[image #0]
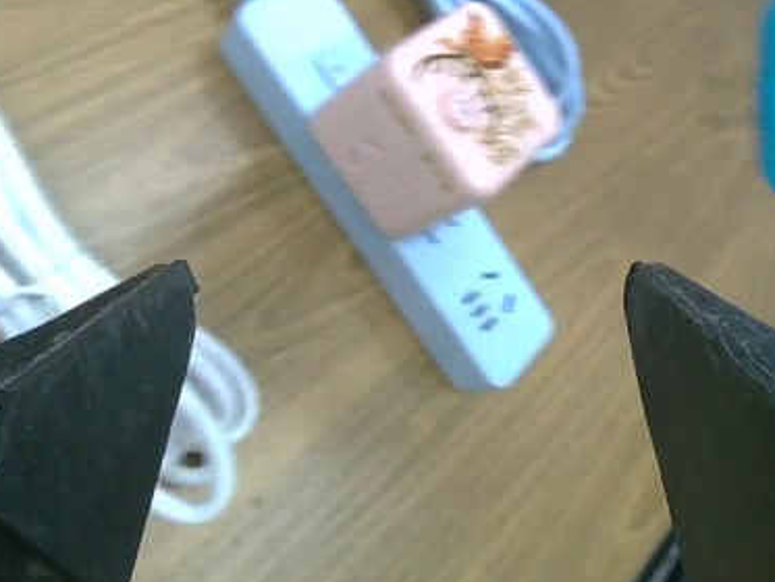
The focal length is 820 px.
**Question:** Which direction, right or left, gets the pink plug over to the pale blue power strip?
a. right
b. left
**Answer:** b

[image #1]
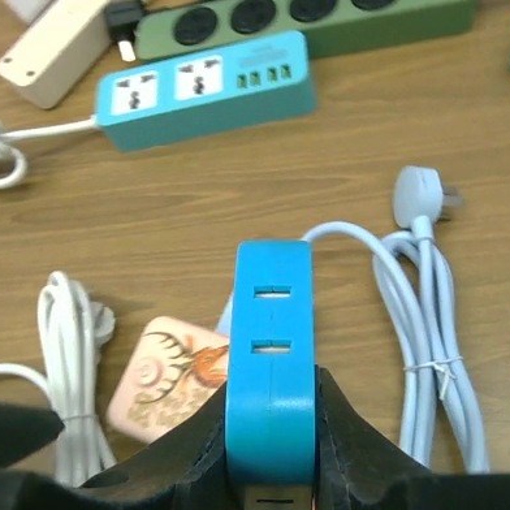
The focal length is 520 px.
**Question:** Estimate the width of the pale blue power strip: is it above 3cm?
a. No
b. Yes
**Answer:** b

